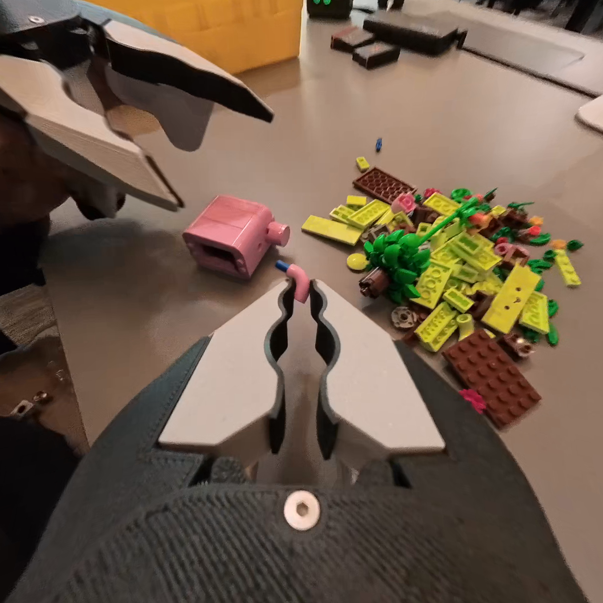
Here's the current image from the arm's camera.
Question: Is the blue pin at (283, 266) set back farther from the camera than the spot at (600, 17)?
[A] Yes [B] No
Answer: B

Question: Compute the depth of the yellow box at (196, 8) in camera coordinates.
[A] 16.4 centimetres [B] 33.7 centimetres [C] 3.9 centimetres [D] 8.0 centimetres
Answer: B

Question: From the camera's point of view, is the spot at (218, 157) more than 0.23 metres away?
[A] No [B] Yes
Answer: B

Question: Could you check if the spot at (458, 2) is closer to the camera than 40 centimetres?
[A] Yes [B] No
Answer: B

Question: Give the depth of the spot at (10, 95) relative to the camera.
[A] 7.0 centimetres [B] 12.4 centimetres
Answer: B

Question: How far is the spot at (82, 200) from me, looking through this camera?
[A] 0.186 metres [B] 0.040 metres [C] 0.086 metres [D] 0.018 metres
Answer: A

